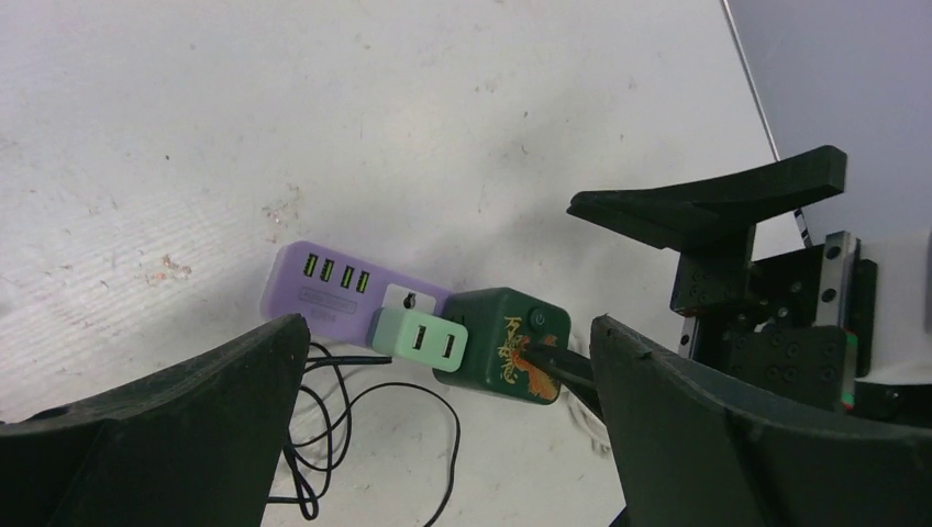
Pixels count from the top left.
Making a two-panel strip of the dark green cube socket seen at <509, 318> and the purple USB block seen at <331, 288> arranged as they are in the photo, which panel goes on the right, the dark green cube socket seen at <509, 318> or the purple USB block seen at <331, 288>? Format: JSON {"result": "the dark green cube socket"}
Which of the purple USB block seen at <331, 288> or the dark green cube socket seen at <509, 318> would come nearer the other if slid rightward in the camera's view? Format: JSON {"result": "the purple USB block"}
